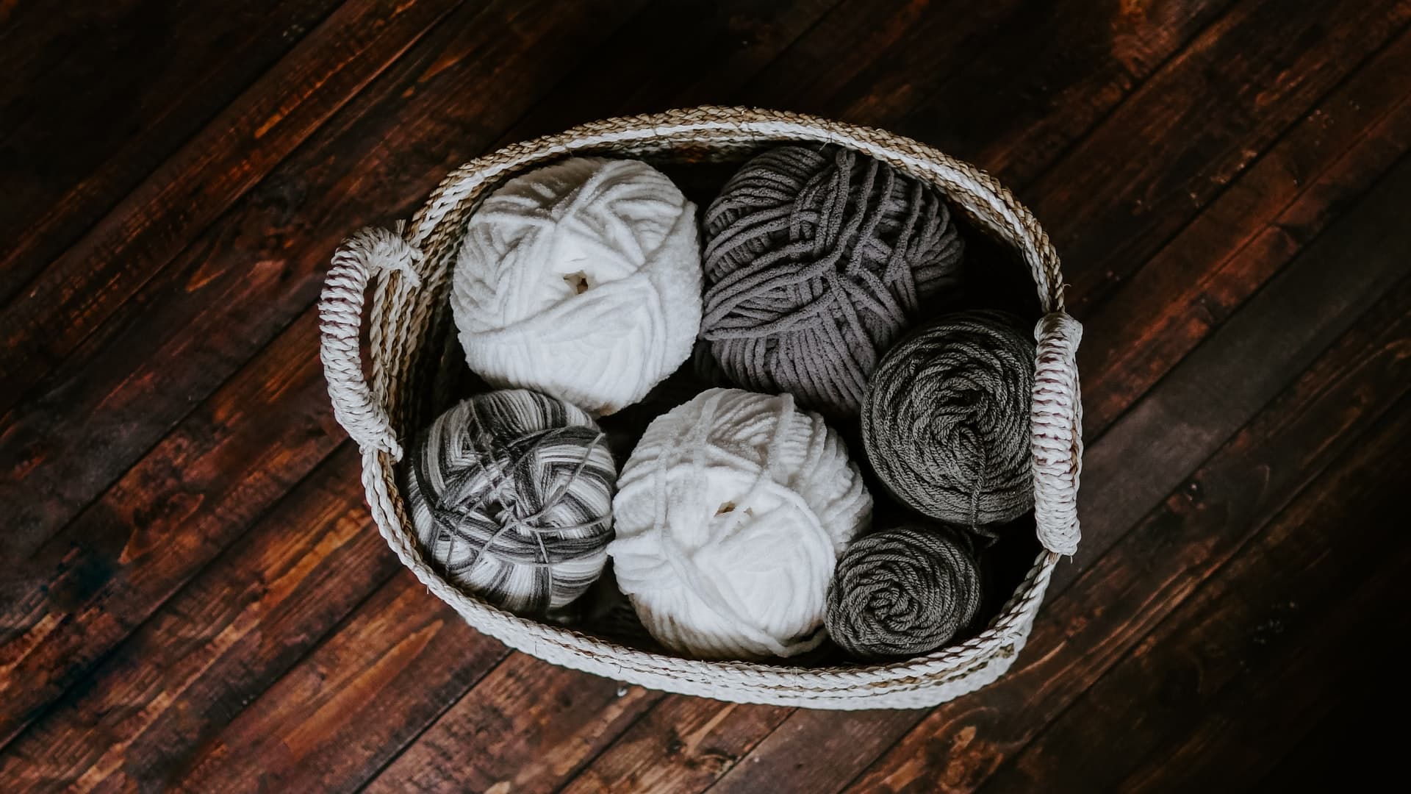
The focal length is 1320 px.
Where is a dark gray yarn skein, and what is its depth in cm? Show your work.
Pixel: (820, 270)
Endpoints: (735, 380), (894, 171)
Apparent size = sqrt((894 - 735)^2 + (380 - 171)^2) = 263 px
Physical size: about 13.7 cm
Depth = focal length * physical size / apparent size = 1320 * 13.7 / 263 = 68.8 cm
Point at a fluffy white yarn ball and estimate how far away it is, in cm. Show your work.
Pixel: (735, 524)
Endpoints: (702, 657), (769, 397)
Apparent size = sqrt((769 - 702)^2 + (657 - 397)^2) = 268 px
Physical size: about 13.9 cm
Depth = focal length * physical size / apparent size = 1320 * 13.9 / 268 = 68.5 cm
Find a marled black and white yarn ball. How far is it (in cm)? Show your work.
Pixel: (514, 499)
Endpoints: (469, 400), (562, 603)
Apparent size = sqrt((562 - 469)^2 + (603 - 400)^2) = 223 px
Physical size: about 11.7 cm
Depth = focal length * physical size / apparent size = 1320 * 11.7 / 223 = 69.3 cm
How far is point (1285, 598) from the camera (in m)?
0.842
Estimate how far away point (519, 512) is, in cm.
68.3
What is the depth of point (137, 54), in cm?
89.0
